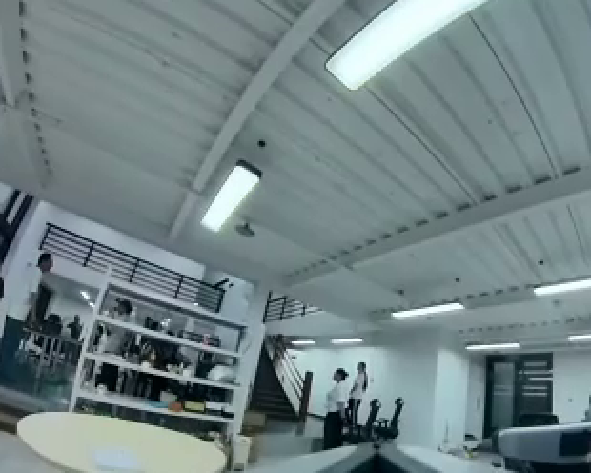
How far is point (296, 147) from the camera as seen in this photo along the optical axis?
2.394m

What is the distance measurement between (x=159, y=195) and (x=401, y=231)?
2.834 metres

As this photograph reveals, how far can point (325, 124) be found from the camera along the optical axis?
83.62 inches

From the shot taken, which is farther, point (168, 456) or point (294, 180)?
point (294, 180)

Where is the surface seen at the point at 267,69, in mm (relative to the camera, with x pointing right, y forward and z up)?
(-188, 1641, 944)

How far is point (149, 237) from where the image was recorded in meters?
4.160

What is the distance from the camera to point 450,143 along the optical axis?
1900mm

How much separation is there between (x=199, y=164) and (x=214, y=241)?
1645 millimetres

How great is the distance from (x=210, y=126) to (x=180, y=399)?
314.8 cm

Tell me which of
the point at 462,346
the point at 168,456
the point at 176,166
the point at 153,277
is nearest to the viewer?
the point at 168,456

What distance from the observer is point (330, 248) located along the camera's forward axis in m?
3.747

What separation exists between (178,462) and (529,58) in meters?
2.680

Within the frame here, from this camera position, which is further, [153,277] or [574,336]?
[153,277]

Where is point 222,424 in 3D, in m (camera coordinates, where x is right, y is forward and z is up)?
(-1.171, 3.596, -2.544)

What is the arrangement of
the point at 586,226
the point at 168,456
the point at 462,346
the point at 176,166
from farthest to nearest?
the point at 462,346 > the point at 176,166 > the point at 586,226 > the point at 168,456

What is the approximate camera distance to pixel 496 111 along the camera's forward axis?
1.551 m

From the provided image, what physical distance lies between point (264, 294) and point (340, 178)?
2.692 meters

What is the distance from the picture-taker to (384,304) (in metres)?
5.103

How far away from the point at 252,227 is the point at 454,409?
5039 mm

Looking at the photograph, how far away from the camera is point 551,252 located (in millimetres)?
2393

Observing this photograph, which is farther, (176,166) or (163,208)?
(163,208)

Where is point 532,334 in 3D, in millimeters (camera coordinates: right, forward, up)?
(4496, 4067, -1730)

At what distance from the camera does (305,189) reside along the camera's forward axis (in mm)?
2837
